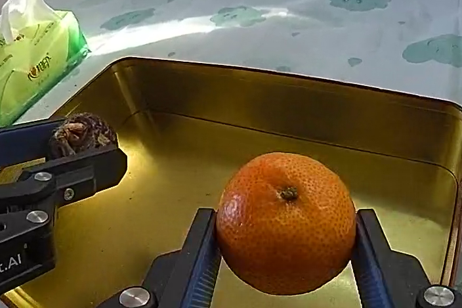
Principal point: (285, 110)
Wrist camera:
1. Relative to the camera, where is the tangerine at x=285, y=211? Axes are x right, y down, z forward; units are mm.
[0, 24, 102]
